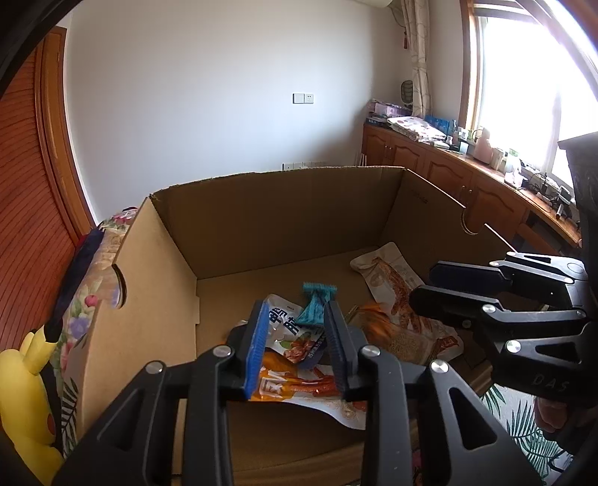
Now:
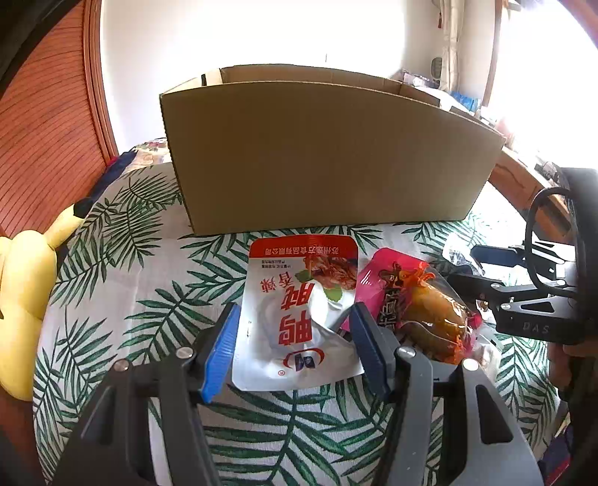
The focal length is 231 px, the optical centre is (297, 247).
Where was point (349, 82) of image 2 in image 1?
[337, 184]
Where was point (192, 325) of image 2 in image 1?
out of view
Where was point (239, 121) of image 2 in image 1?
out of view
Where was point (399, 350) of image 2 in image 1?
on the gripper
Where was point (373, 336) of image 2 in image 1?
on the gripper
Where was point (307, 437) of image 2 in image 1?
out of view
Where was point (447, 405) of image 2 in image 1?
on the gripper
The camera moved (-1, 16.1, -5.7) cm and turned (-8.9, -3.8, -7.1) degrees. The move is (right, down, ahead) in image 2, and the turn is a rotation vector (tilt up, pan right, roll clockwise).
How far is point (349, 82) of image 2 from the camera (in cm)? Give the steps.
Match in image 1: (337, 184)
Lens distortion: too large to triangulate
Estimated depth ≈ 28.6 cm
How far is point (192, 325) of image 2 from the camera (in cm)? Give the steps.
Match in image 1: out of view, so can't triangulate
Estimated depth ≈ 13.4 cm
